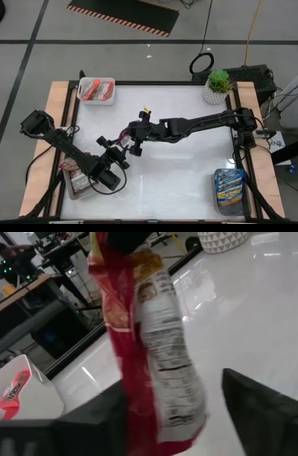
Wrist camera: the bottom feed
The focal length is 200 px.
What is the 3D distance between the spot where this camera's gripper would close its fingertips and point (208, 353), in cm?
19.0

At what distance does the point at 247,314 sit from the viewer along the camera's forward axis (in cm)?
30.7

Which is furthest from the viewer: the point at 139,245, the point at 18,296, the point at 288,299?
the point at 18,296

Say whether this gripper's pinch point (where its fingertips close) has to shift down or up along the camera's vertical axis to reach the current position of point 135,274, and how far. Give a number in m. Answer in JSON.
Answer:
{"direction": "up", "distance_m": 0.048}

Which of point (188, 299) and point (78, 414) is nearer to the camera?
point (78, 414)

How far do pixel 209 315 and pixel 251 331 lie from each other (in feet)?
0.297

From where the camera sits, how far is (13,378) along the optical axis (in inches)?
14.84

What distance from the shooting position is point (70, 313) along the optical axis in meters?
2.624

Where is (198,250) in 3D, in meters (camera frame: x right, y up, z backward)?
(0.155, 0.287, -0.611)

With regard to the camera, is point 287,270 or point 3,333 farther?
point 3,333

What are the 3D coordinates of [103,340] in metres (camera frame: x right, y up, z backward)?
(-0.102, 0.009, -0.469)

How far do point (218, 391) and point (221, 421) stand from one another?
0.038 meters

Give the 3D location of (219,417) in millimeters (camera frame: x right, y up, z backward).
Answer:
(76, -79, -209)

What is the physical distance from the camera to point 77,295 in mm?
3043

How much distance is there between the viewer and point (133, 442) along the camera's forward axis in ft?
0.288

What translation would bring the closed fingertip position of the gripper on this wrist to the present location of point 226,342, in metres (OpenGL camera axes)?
(0.094, 0.022, -0.177)

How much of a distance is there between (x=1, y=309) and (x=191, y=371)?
2523 millimetres

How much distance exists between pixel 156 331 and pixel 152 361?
0.014 meters

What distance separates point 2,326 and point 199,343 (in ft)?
8.260

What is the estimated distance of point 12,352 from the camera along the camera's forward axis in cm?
267.1

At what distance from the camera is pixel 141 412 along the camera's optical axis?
0.288ft

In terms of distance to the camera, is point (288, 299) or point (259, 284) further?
point (259, 284)

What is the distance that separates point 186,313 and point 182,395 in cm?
32.3

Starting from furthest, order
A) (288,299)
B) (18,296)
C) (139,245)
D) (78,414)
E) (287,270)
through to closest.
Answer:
(18,296) > (287,270) > (288,299) > (139,245) > (78,414)

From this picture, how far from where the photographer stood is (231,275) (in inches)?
16.66

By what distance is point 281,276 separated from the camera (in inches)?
13.23

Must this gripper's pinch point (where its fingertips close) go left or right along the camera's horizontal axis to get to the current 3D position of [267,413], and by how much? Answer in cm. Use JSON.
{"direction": "right", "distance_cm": 2.1}
